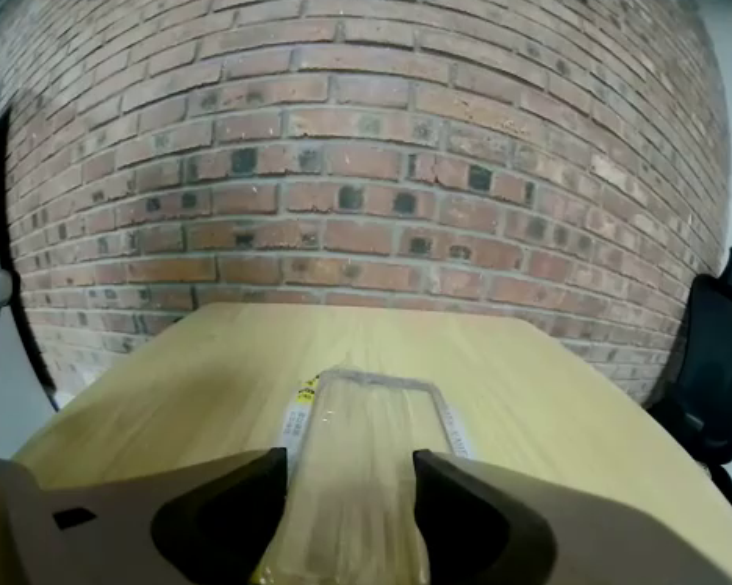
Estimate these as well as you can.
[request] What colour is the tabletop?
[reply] The tabletop is a pale yellowish wood colour.
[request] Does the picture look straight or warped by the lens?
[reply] Warped, with a strong fisheye curve.
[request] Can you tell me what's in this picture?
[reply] A gripper with dark fingertips is over a clear, see-through item with label strips on a pale wooden table, in front of a brick wall.
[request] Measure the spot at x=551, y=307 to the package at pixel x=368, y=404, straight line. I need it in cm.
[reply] The 3D distance between the spot at x=551, y=307 and the package at pixel x=368, y=404 comes to 48.9 cm.
